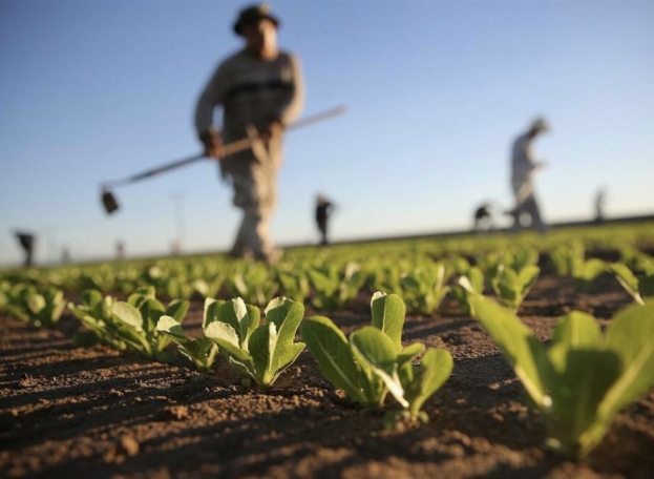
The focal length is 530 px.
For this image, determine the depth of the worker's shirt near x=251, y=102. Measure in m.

3.764 m.

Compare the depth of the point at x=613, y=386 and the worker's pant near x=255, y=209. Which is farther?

The worker's pant near x=255, y=209.

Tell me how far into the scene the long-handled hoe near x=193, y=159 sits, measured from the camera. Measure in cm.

344.3 cm.

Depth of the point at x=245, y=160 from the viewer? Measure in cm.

368.1 cm.

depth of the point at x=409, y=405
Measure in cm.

118.3 cm.

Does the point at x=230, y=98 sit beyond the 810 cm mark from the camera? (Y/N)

N.

